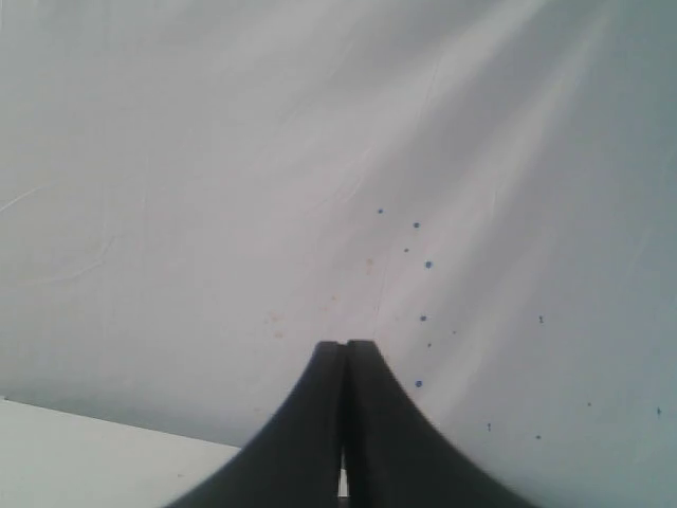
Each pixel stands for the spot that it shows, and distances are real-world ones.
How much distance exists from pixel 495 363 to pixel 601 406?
159mm

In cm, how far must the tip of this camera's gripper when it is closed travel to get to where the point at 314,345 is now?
71.2

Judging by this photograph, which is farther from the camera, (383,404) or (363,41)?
(363,41)

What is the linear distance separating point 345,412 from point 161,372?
83.2cm

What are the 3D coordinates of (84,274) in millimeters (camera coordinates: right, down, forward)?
(-413, 72, 856)

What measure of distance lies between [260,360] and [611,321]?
1.725ft

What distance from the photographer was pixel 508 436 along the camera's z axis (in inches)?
31.10

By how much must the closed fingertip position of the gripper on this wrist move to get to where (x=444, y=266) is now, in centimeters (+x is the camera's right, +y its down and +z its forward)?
(16.0, 2.2, 66.1)

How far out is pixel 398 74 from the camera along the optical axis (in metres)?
0.76

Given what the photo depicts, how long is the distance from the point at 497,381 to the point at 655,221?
317 millimetres

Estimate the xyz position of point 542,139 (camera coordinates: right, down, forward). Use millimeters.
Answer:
(292, -130, 746)

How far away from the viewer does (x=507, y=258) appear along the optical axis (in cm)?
76.8

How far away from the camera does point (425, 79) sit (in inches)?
29.88

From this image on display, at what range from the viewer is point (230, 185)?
81.0cm

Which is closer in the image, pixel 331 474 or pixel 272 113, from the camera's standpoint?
pixel 331 474

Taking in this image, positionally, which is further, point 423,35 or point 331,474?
point 423,35

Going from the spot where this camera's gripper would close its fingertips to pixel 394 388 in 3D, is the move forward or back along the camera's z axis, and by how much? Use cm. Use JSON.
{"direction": "back", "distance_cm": 2.6}

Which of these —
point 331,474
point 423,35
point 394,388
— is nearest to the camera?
point 331,474

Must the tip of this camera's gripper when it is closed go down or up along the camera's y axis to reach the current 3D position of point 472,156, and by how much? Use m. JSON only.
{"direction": "up", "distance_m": 0.140}

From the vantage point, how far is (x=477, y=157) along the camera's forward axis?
76.0cm

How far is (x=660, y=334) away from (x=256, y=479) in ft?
2.74

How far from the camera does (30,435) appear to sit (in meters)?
0.77

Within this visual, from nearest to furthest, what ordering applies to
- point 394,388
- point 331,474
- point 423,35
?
1. point 331,474
2. point 394,388
3. point 423,35

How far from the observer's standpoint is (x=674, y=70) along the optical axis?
0.71 metres

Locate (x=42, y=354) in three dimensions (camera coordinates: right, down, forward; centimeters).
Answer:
(-49.2, 20.6, 88.0)

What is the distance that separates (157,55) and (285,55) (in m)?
0.20

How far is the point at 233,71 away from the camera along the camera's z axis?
0.79m
